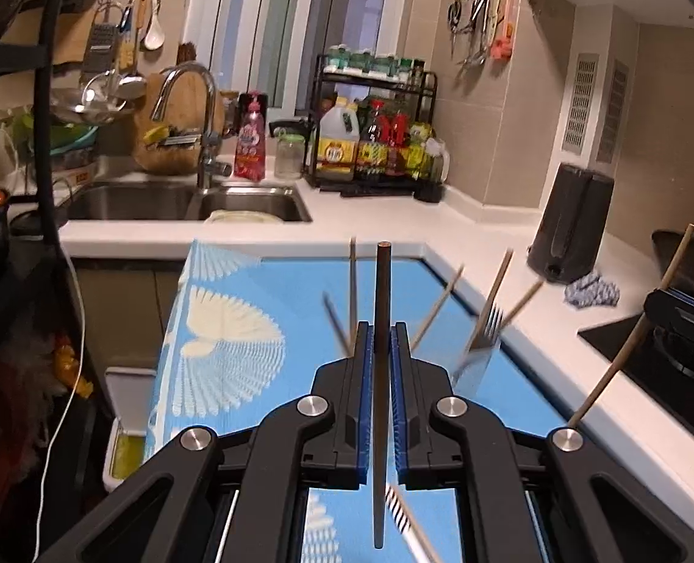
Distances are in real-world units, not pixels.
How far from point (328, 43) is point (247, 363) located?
1153 mm

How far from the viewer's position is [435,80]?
1107 millimetres

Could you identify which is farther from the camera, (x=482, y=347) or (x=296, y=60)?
(x=296, y=60)

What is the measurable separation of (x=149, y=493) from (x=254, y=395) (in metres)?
0.404

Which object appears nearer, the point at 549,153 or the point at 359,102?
the point at 549,153

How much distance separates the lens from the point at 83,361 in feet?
2.346

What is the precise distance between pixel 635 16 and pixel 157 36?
143.6 cm

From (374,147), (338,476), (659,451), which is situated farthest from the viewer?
(374,147)

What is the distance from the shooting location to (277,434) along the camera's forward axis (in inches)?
2.76

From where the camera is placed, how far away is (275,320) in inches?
22.81

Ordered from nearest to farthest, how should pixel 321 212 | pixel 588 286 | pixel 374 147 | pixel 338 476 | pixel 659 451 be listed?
pixel 338 476 < pixel 659 451 < pixel 588 286 < pixel 321 212 < pixel 374 147

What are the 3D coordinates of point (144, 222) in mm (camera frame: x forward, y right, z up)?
(729, -447, 116)

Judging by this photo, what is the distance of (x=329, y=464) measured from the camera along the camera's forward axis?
0.216 feet

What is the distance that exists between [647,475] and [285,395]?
458 mm

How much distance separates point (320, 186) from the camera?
3.600ft

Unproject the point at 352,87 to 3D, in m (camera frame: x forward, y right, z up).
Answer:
(1.123, 0.009, 0.638)

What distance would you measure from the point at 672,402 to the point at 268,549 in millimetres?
581

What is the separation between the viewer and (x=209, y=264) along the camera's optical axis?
2.126 feet

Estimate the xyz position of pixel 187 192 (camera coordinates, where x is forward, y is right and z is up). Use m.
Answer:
(1.042, -0.488, 0.257)

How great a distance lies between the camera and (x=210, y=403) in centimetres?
40.7

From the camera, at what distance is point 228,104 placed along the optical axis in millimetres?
1085

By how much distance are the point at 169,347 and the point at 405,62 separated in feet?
3.530
